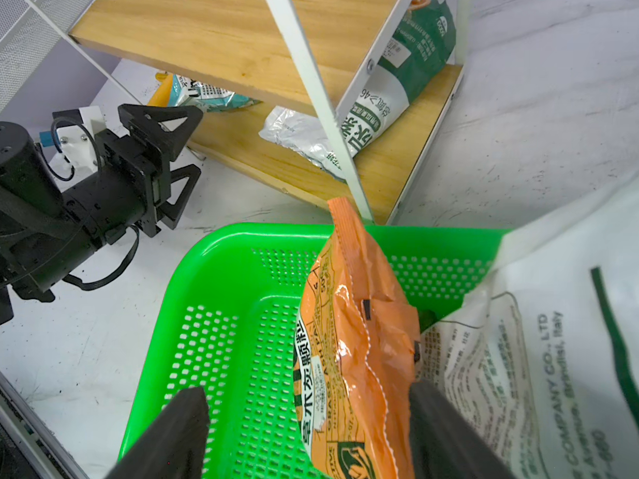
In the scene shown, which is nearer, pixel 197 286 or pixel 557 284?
pixel 557 284

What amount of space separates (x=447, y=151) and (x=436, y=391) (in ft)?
1.087

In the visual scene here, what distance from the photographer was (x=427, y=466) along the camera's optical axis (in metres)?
0.094

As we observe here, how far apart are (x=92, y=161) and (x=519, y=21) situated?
504 mm

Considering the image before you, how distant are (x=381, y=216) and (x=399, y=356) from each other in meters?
0.175

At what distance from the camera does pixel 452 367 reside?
17.9cm

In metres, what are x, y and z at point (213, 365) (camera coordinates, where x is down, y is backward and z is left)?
(0.109, -0.335, 0.101)

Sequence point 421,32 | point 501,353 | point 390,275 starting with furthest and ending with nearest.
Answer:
point 421,32
point 390,275
point 501,353

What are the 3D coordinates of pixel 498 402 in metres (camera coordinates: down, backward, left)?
(0.055, -0.137, -0.065)

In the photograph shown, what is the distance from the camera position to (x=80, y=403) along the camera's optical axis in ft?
1.337

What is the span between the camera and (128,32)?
10.23 inches

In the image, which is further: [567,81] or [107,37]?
[567,81]

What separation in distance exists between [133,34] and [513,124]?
0.372m

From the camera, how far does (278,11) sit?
14.2 cm

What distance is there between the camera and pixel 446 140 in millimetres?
385

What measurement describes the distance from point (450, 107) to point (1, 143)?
414 mm

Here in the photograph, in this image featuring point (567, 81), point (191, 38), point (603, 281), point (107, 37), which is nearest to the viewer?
point (603, 281)

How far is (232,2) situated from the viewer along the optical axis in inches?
9.18

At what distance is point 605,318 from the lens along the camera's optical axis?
0.308 ft

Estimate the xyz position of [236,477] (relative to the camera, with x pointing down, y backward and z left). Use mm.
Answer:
(199, -332, 76)

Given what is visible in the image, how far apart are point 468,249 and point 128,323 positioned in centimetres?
39.0

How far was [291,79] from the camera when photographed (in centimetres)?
19.2

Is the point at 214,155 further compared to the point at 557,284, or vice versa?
the point at 214,155
